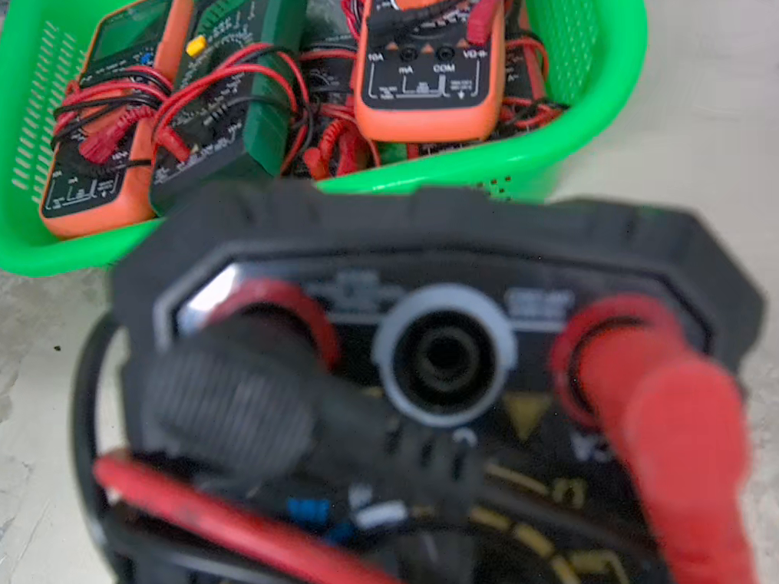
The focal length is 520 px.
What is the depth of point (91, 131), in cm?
32.6
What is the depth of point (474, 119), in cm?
25.9
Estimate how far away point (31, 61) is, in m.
0.343
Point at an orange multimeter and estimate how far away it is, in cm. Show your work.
Pixel: (429, 74)
Edge pixels: (361, 31), (504, 48)
Apparent size = sqrt((504 - 361)^2 + (48 - 31)^2) = 144 px
Actual size: about 7.7 cm
Depth = focal length * actual size / apparent size = 520 * 7.7 / 144 = 27.8 cm
